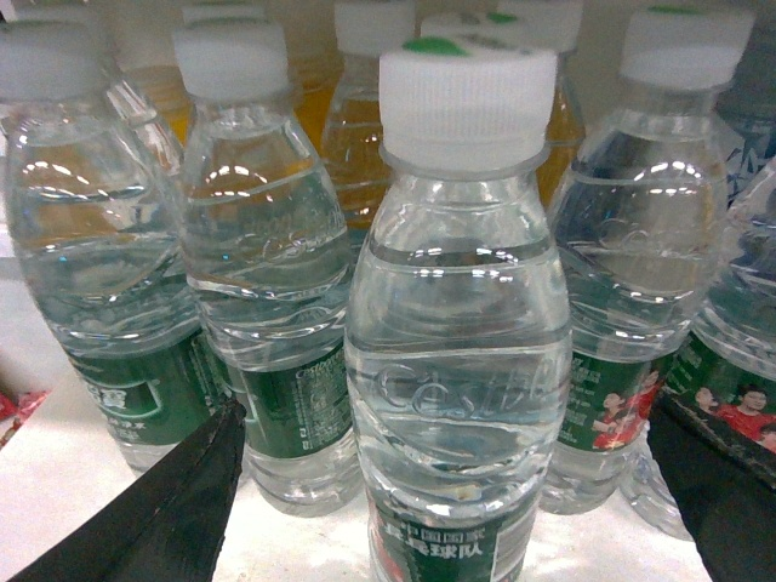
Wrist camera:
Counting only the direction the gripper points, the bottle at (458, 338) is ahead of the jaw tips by 0.8 cm.
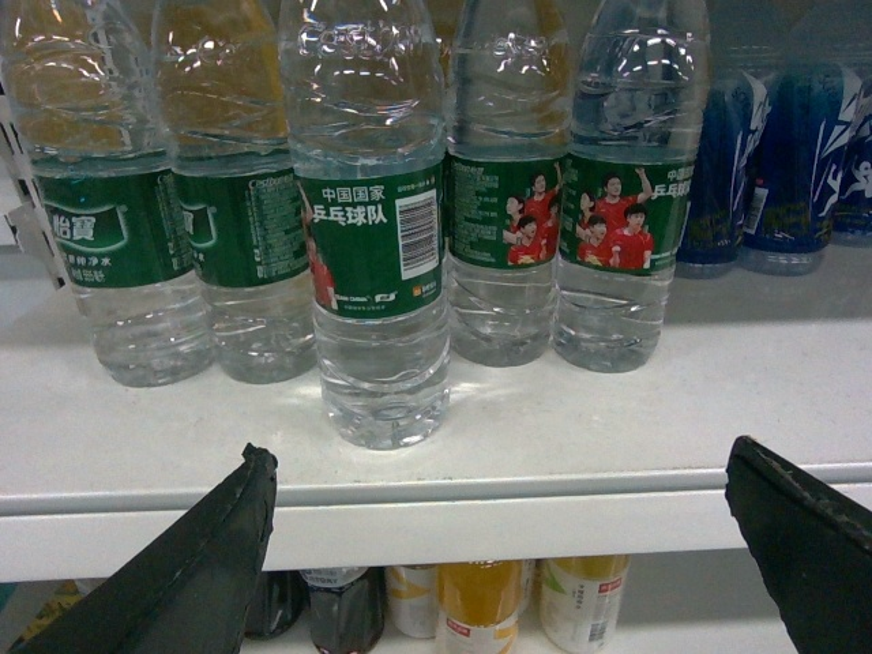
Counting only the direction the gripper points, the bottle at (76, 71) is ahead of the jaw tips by 17.6 cm.
